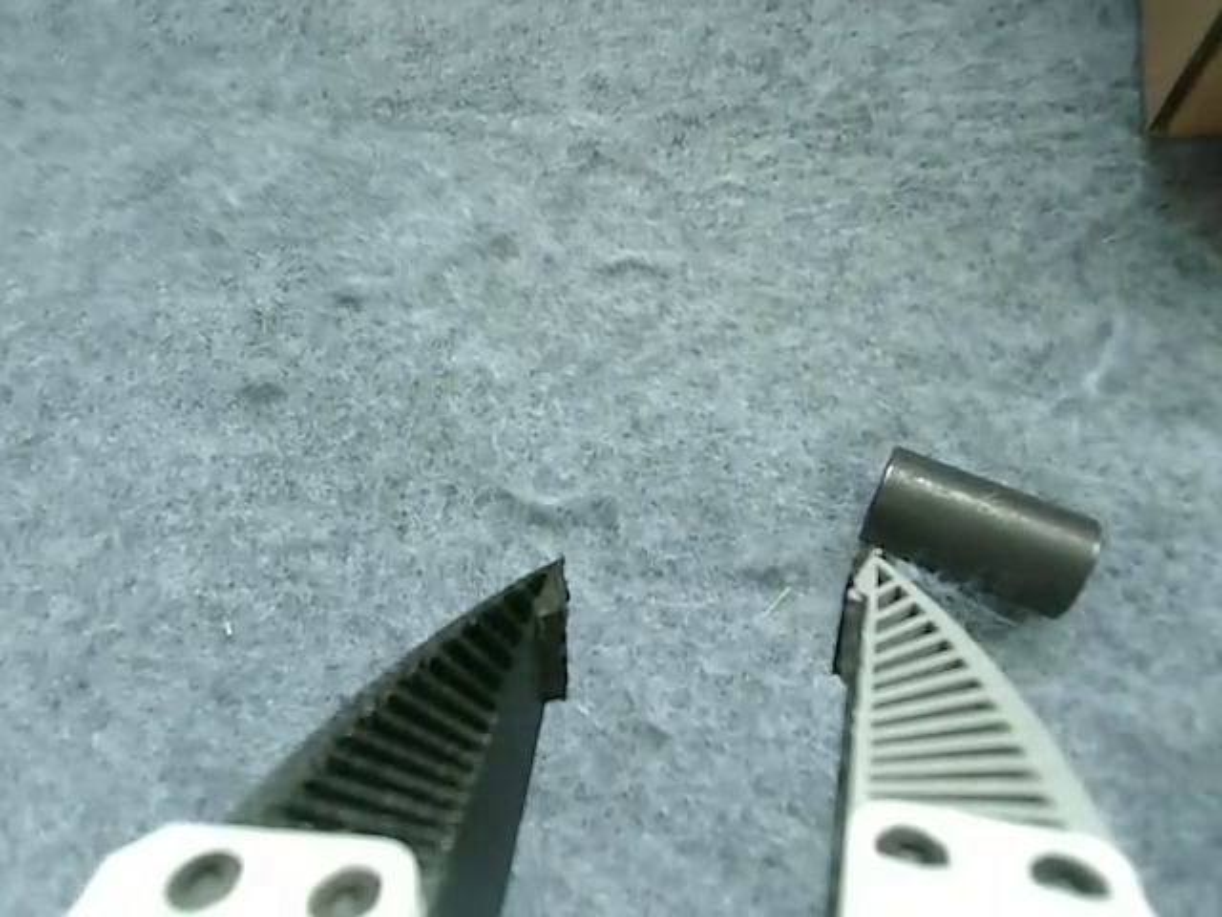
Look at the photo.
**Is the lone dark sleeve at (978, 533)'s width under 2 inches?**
Yes

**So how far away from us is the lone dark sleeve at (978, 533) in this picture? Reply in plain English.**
I'd say 5.5 inches.

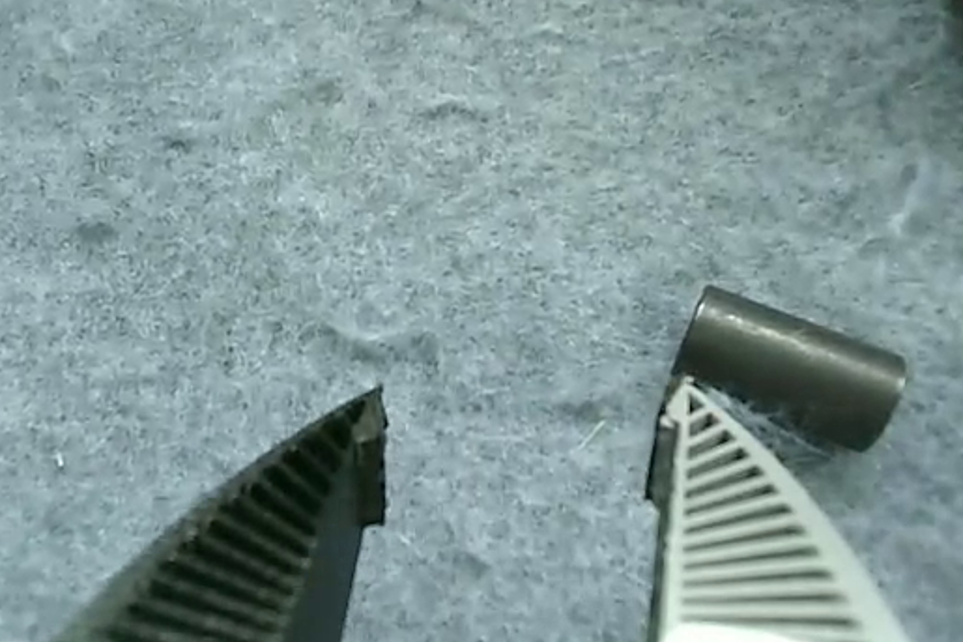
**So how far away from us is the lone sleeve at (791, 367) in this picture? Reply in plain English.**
I'd say 5.6 inches.

